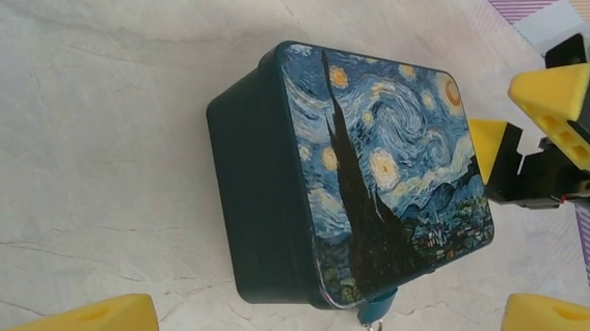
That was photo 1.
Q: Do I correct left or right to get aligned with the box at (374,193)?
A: Right.
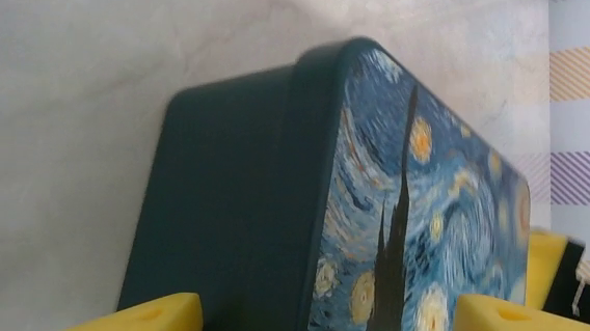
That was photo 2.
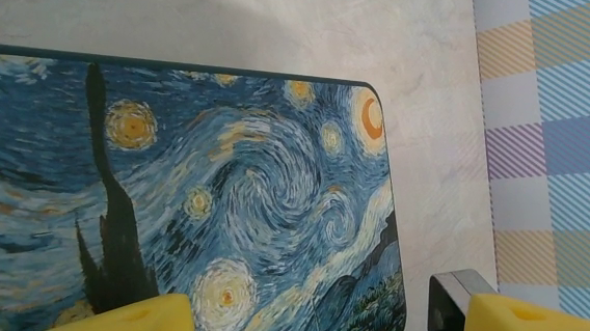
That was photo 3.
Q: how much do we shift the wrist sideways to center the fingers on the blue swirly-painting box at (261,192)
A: Left: 2.2 centimeters.
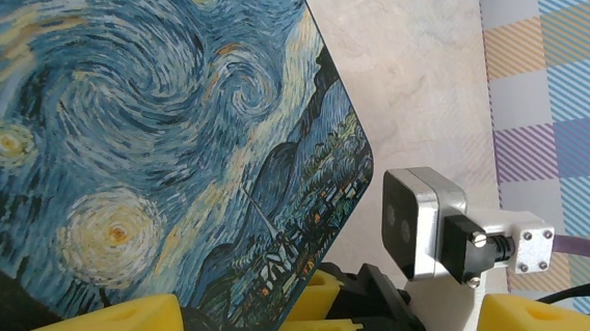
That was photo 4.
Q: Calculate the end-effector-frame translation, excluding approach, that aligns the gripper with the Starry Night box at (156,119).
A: Left: 4.4 centimeters, up: 3.7 centimeters.
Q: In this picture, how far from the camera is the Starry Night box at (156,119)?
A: 10.3 centimeters.
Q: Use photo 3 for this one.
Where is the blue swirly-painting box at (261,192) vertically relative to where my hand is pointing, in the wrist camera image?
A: Up: 0.5 centimeters.
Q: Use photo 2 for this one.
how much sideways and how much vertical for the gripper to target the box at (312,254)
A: Left: 0.4 centimeters, up: 2.0 centimeters.
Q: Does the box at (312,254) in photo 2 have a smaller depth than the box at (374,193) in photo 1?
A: Yes.
